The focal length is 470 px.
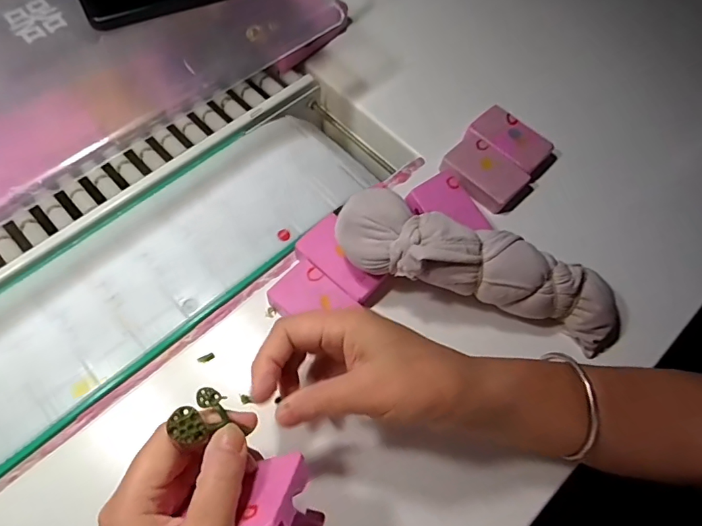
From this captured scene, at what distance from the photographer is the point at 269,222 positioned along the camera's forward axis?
39.0 cm

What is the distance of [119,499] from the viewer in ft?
0.677

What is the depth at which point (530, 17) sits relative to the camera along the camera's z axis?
71.6cm

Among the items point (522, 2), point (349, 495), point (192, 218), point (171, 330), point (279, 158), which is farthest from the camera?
point (522, 2)

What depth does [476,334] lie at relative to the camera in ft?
1.223

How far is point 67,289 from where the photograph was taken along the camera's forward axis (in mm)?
346

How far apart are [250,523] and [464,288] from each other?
0.700 ft

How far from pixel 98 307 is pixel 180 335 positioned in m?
0.065

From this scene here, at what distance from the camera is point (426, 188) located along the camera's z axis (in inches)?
15.75

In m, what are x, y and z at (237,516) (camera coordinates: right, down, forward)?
(-0.054, 0.120, 0.212)

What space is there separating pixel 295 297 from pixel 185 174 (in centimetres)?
14.8

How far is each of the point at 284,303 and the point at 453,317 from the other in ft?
0.440

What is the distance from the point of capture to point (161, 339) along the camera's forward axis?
1.118 ft

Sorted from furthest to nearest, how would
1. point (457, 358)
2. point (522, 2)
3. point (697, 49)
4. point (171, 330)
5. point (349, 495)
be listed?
point (522, 2), point (697, 49), point (171, 330), point (349, 495), point (457, 358)

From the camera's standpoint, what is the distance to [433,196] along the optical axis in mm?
399

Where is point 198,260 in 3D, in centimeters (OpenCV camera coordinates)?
(-12.4, -0.1, 37.1)

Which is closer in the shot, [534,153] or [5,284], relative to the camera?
[5,284]

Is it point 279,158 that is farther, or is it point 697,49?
point 697,49

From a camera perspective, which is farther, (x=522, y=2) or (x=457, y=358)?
(x=522, y=2)

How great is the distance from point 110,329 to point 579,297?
34.8 cm

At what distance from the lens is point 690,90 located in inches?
21.45

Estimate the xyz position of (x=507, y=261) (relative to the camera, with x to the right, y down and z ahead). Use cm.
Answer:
(11.0, 0.0, 34.1)

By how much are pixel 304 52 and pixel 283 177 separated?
0.506 ft
